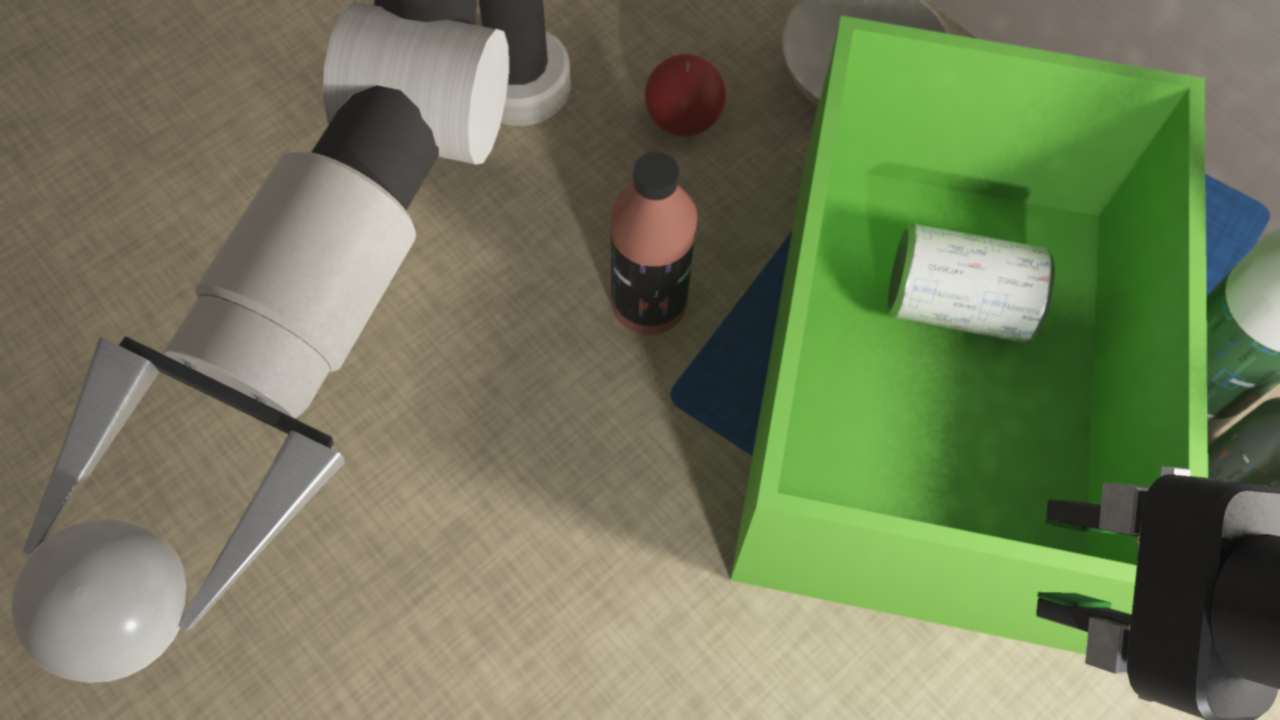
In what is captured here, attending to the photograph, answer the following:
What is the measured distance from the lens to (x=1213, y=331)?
77.4 cm

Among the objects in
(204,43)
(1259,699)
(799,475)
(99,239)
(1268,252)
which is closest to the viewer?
(1259,699)

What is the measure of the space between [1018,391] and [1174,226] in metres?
0.17

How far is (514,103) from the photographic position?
37.78 inches

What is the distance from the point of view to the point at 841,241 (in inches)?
37.05

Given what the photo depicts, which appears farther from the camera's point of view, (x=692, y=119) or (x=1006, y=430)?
(x=692, y=119)

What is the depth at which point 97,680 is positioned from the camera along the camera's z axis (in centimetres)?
46.1

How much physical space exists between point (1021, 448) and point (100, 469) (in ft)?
2.27

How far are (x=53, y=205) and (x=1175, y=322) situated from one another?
866mm

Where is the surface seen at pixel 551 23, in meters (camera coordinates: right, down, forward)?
(-0.081, -0.306, 1.039)

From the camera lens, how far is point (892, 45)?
830mm

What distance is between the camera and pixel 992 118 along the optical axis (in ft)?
2.88

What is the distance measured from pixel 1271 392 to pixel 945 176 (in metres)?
0.30

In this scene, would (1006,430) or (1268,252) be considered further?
(1006,430)

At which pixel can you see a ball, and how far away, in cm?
(99, 600), 44.4 cm

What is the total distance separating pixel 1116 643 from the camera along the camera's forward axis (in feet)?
1.45

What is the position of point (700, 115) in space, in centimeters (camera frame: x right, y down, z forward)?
(5.0, -20.2, 94.4)

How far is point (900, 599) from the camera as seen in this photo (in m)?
0.78
